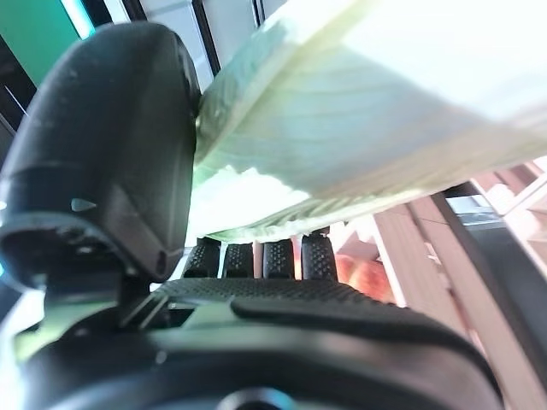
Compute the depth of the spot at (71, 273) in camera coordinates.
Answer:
~5 centimetres.
